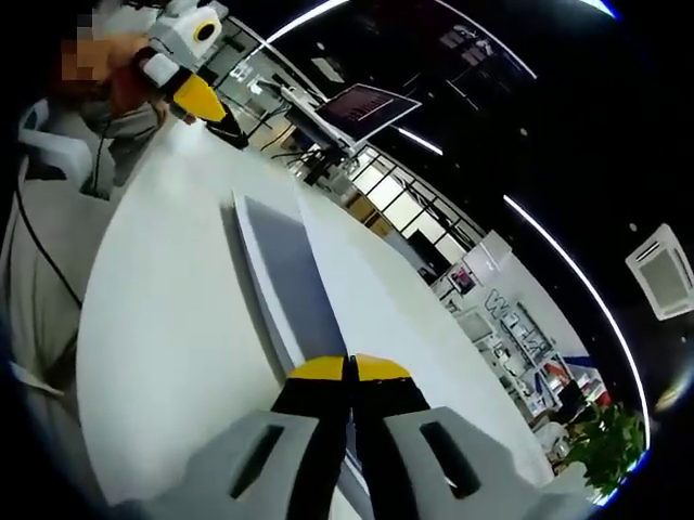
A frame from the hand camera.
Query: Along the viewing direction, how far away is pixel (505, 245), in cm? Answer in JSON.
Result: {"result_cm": 439.5}
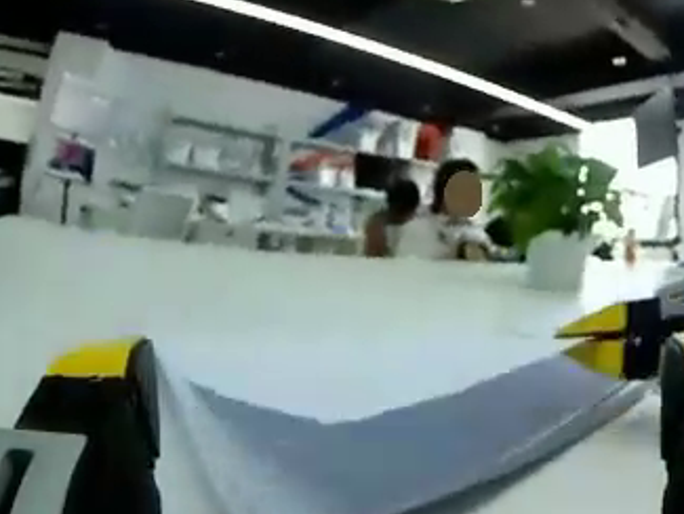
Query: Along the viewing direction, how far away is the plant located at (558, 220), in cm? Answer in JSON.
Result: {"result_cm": 85.2}
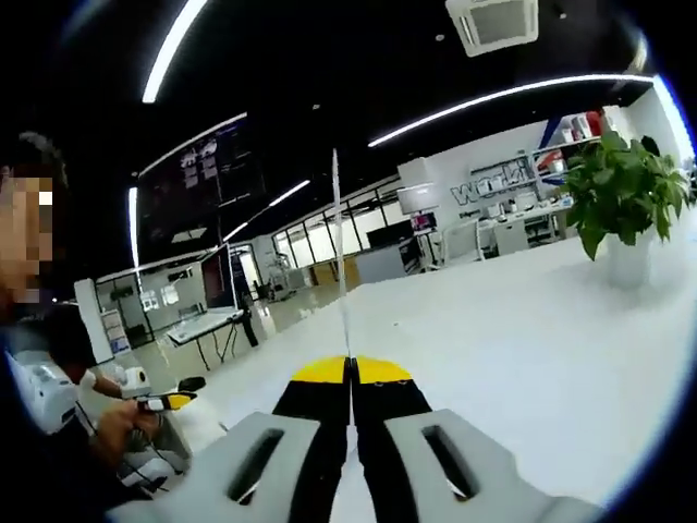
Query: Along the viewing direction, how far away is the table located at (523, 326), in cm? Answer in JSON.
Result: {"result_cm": 35.0}
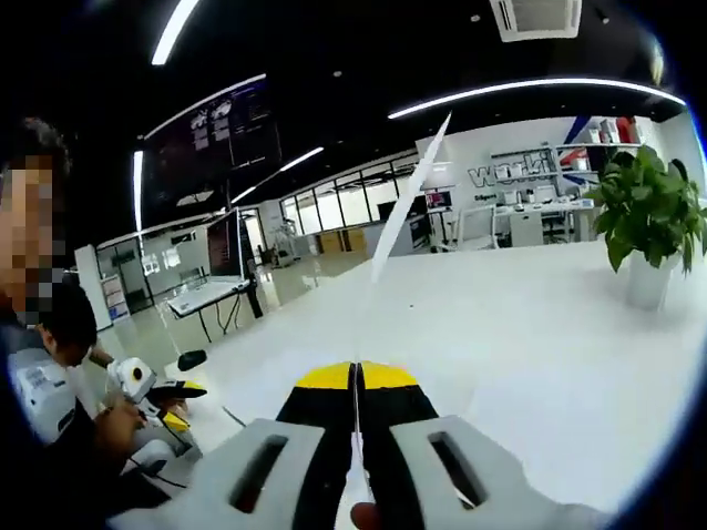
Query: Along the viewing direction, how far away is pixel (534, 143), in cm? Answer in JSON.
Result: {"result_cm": 324.6}
